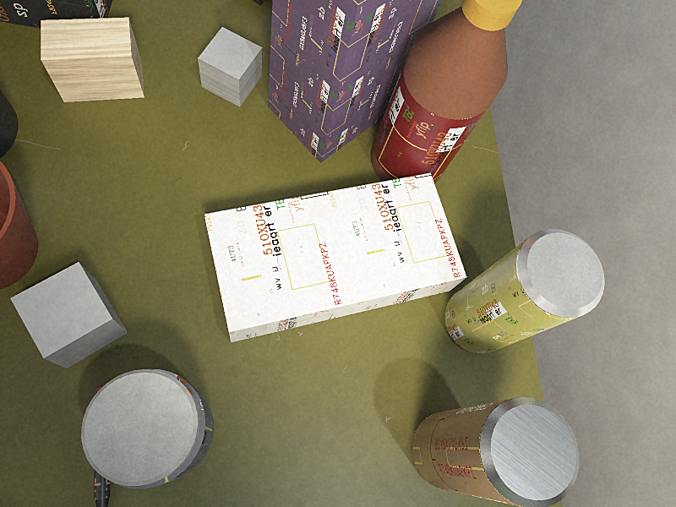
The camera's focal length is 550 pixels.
[request] Say the depth of the can seen at x=526, y=292. Reply in plain English.
[reply] The can seen at x=526, y=292 has a depth from the camera of 306 millimetres.
[request] Where along the depth axis is the block seen at x=231, y=66, counting from the camera? Reply in plain English.
[reply] The block seen at x=231, y=66 has a depth from the camera of 437 millimetres.
[request] What distance separates the block seen at x=231, y=66 from the can seen at x=526, y=292? Reply in plain English.
[reply] The distance separating the block seen at x=231, y=66 and the can seen at x=526, y=292 is roughly 287 millimetres.
